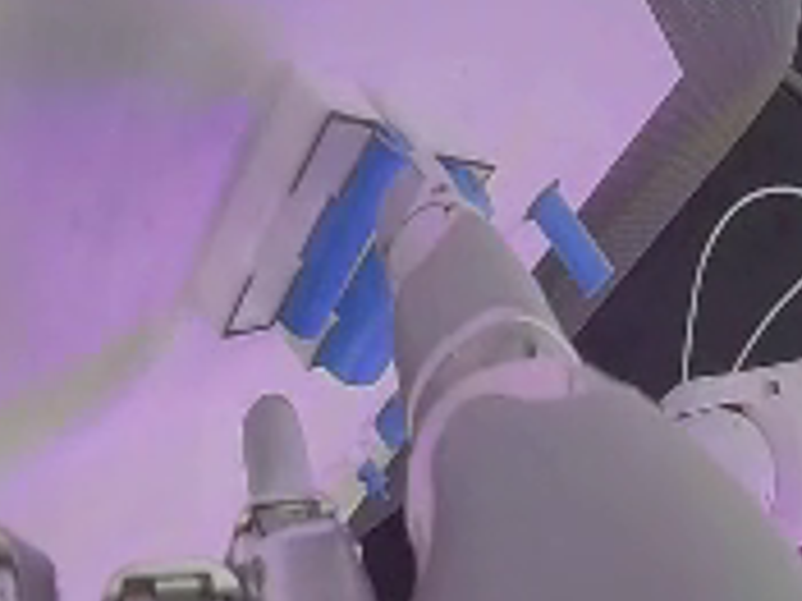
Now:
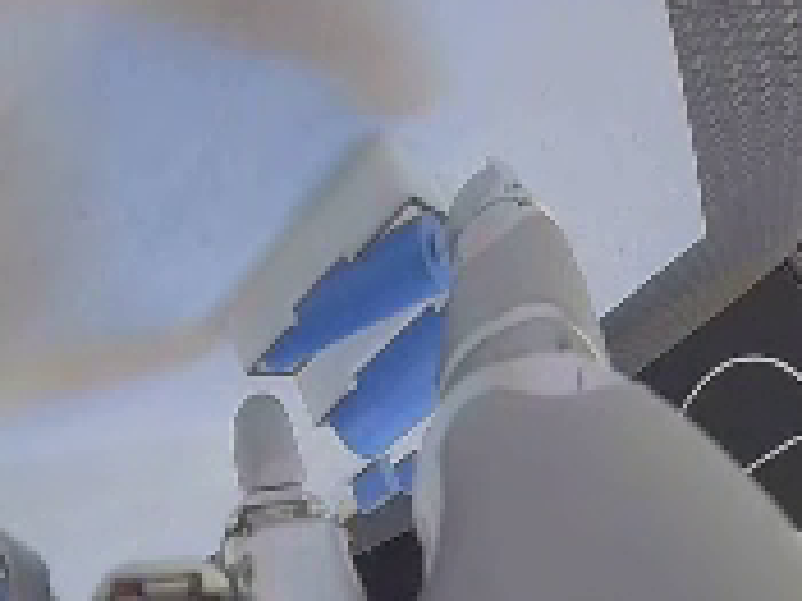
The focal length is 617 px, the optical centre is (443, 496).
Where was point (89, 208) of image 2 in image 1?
[32, 230]
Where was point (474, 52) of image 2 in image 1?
out of view
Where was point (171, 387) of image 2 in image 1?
[161, 371]
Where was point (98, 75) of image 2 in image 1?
[4, 110]
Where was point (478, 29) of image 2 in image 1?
out of view
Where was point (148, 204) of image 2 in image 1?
[86, 207]
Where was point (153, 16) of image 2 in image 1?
[38, 40]
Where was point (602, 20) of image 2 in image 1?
out of view
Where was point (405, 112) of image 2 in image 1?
[312, 39]
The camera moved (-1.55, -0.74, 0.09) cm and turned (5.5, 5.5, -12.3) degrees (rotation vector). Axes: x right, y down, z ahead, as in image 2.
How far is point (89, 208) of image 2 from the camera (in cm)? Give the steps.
In image 1: (32, 230)
Lens distortion: too large to triangulate
Depth by eye ≈ 9.2 cm
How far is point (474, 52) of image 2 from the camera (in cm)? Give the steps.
In image 1: out of view, so can't triangulate
Depth by eye ≈ 11.6 cm
